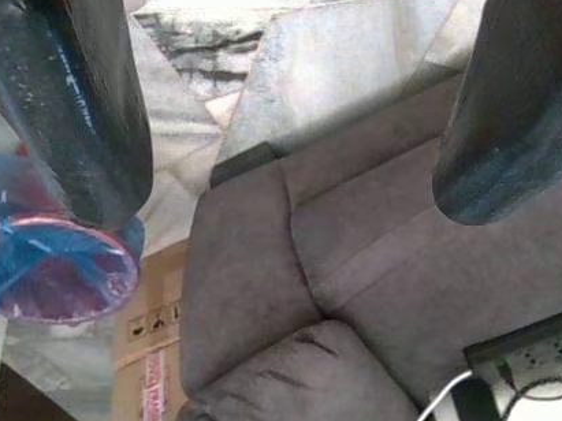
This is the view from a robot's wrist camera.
Comparing how far the point at (90,177) and the point at (492,406) are from the camera, the farther is the point at (492,406).
From the look of it, the point at (223,25) is 863 millimeters from the camera.
The point at (252,55) has a depth from the camera of 911 millimeters.
